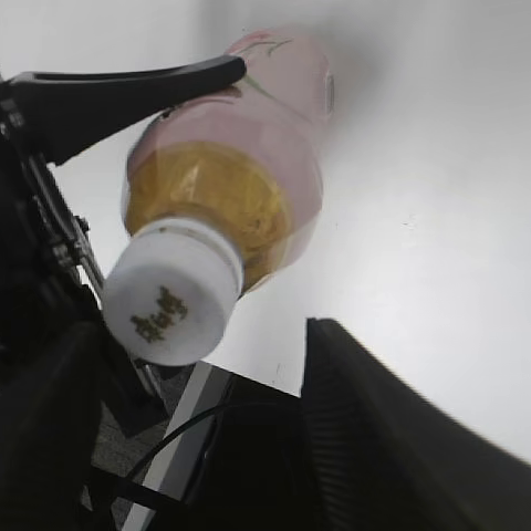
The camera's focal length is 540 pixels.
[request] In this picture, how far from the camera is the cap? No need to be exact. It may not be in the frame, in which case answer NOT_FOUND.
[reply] about 11 cm
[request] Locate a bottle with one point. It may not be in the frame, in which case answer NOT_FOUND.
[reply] (235,166)
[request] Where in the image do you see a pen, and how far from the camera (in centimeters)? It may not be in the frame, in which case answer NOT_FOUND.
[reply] NOT_FOUND
